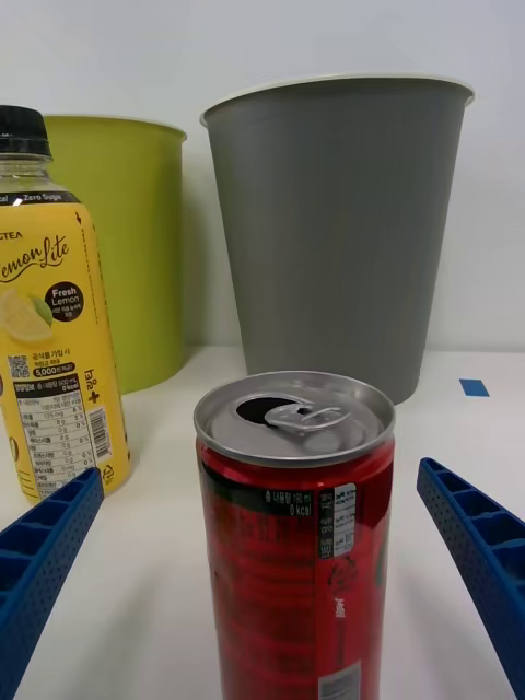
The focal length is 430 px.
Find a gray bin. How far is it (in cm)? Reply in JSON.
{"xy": [333, 230], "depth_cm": 28.6}
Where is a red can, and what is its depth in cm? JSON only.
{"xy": [294, 526], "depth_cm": 9.4}
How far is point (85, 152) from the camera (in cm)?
31.2
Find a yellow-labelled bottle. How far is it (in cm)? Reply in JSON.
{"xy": [55, 328], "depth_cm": 21.2}
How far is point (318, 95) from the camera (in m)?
0.251
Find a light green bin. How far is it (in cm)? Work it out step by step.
Pixel: (126, 241)
Opposite edges: (114, 119), (127, 393)
Apparent size = √((127 − 114)² + (393 − 119)²) = 274 px
True size ≈ 22.7 cm
Depth = focal length × true size ÷ apparent size = 430 × 22.7 ÷ 274 = 35.6 cm
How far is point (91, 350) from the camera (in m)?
0.226
